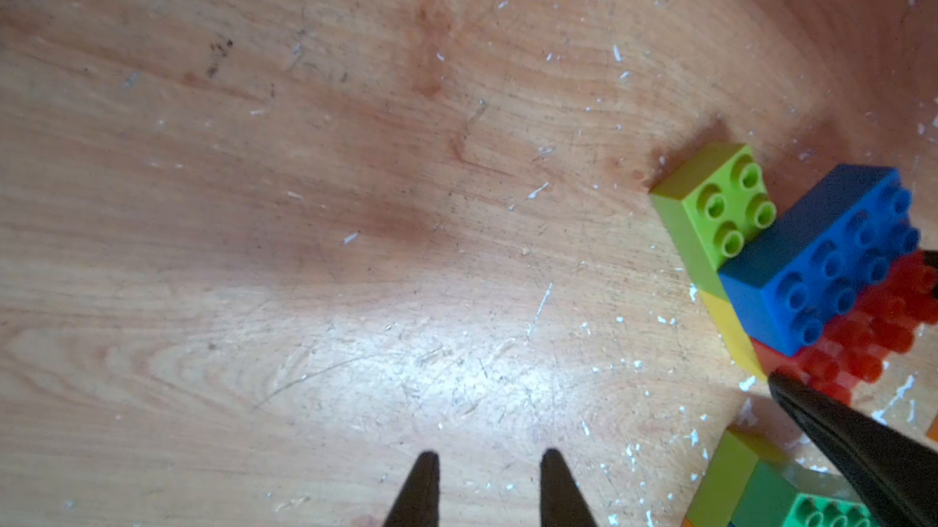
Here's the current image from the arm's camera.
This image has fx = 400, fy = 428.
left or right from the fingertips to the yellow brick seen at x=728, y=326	Right
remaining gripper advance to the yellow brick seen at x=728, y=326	3.0 in
